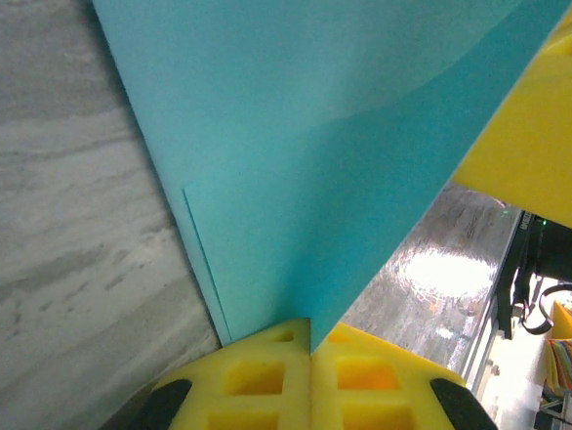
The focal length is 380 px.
the blue paper at pixel (309, 97) distance (gripper tips)	5.7cm
